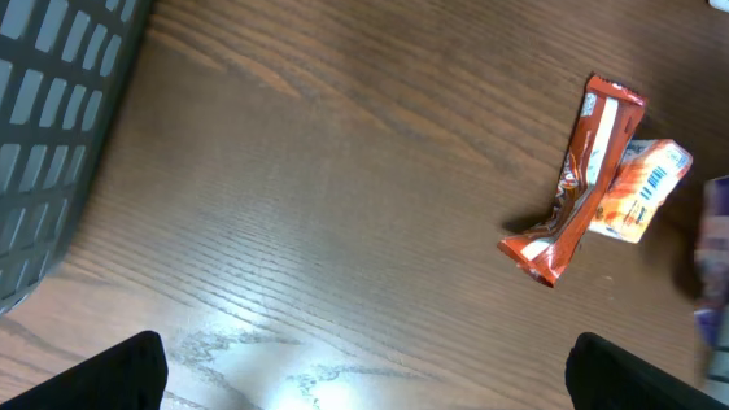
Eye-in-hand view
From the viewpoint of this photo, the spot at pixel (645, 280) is 35.8 cm away.
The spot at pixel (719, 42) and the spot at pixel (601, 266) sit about 21.0 cm from each other.
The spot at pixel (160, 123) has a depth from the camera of 31.8 cm.
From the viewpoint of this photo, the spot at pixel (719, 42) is 34.7 cm away.
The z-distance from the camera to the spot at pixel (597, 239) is 35.2 cm.
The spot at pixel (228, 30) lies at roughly 31.6 cm from the camera.
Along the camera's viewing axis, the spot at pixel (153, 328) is 33.0 cm out.
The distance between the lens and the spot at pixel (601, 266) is 35.4 cm.
